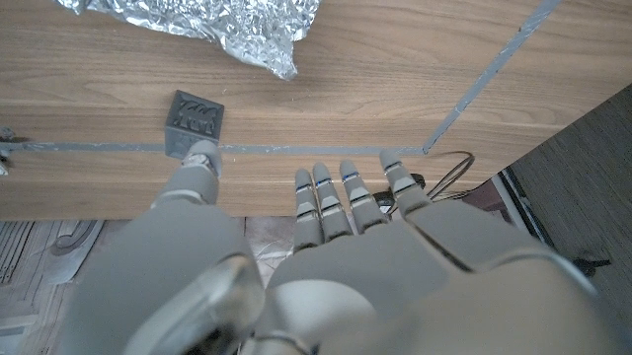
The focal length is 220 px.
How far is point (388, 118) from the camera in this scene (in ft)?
1.08

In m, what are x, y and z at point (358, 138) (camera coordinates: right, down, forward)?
(0.078, -0.067, 0.359)

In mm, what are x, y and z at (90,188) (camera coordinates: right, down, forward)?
(-427, 10, 424)

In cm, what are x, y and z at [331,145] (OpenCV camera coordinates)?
(3.3, -5.8, 36.9)

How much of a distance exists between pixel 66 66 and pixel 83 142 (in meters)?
0.13

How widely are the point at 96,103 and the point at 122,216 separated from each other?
36.2cm

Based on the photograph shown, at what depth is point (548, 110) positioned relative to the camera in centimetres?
34.0

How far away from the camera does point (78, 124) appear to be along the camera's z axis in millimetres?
294

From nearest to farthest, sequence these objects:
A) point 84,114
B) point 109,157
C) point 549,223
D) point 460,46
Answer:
point 460,46 → point 84,114 → point 109,157 → point 549,223

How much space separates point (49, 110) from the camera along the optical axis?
0.894ft

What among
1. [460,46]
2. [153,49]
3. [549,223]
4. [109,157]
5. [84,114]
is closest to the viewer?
[153,49]

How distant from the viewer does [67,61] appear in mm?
226

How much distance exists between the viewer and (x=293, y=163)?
40.5 centimetres

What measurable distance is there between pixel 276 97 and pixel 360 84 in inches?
4.25

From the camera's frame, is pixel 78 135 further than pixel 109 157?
No

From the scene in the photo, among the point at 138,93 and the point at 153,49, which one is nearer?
the point at 153,49

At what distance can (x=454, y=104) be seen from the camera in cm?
31.5

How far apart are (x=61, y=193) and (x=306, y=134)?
0.50 metres

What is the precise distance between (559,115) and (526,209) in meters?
1.45

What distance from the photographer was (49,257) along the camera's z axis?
510mm

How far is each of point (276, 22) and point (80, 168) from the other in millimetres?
412

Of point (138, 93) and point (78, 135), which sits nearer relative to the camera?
point (138, 93)

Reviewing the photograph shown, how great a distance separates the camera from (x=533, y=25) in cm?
23.1
